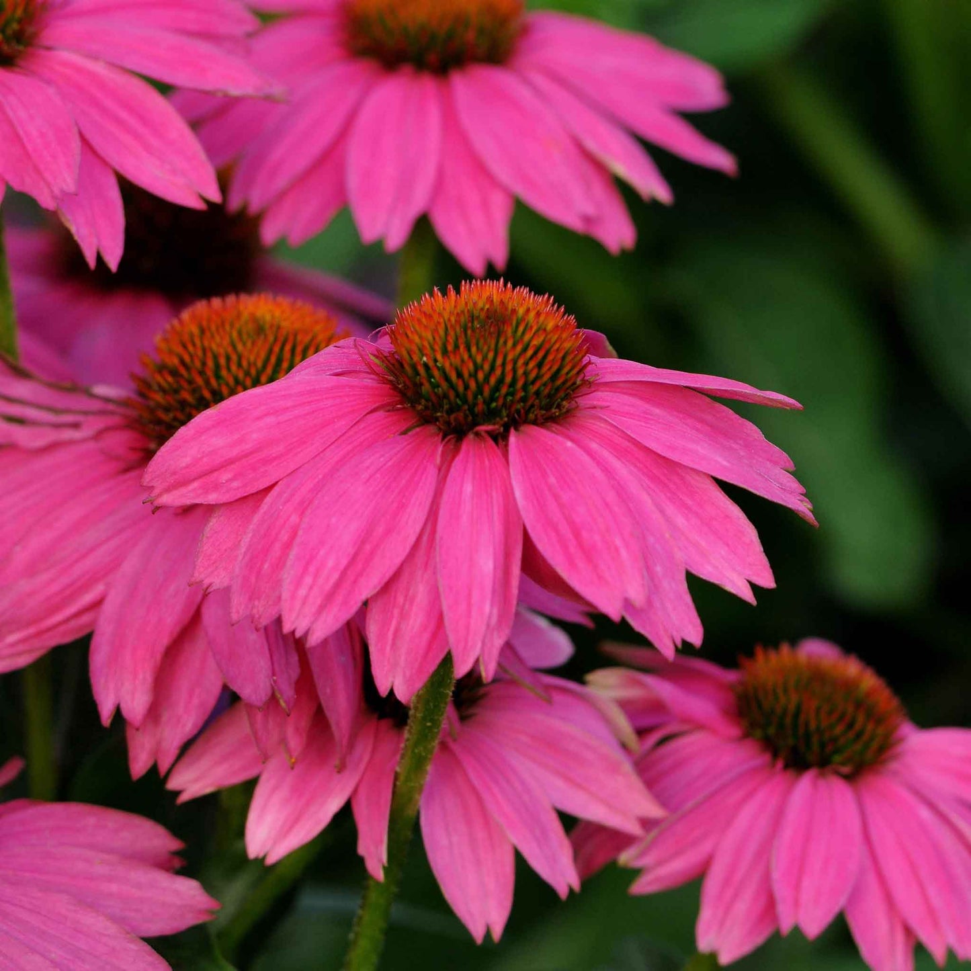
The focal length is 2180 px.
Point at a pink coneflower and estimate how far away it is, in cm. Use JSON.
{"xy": [475, 482], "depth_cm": 28.9}
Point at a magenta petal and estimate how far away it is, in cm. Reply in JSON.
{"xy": [259, 438], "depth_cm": 29.3}
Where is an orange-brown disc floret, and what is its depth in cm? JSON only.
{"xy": [224, 357], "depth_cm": 34.6}
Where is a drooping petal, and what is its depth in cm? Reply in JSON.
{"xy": [478, 554], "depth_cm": 27.9}
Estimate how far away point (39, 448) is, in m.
0.351
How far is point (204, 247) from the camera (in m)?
0.485
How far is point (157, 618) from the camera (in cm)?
31.9
